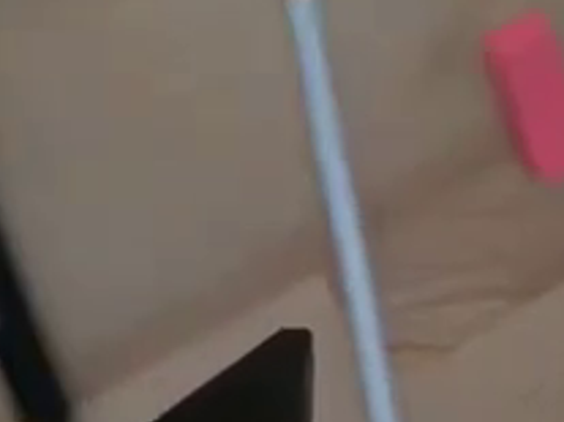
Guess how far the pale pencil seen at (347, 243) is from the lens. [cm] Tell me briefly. In this image, the depth of the pale pencil seen at (347, 243) is roughly 26.1 centimetres.
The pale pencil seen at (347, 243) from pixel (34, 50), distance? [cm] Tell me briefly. A string stretched from the pale pencil seen at (347, 243) to pixel (34, 50) would measure 10.1 centimetres.
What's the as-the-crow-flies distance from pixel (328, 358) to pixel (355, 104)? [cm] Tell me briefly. The distance of pixel (328, 358) from pixel (355, 104) is about 7.8 centimetres.
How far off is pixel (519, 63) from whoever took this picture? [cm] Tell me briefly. The range from the camera to pixel (519, 63) is 26.0 centimetres.
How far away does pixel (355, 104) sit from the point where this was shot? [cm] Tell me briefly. The camera is separated from pixel (355, 104) by 25.6 centimetres.
